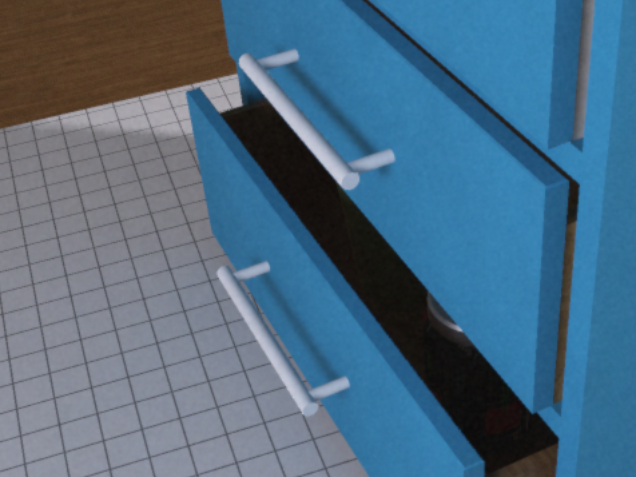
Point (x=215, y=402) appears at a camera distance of 81.4 centimeters.
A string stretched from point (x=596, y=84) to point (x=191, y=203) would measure 62.9 centimeters.
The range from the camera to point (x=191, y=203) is 100.8 centimeters.
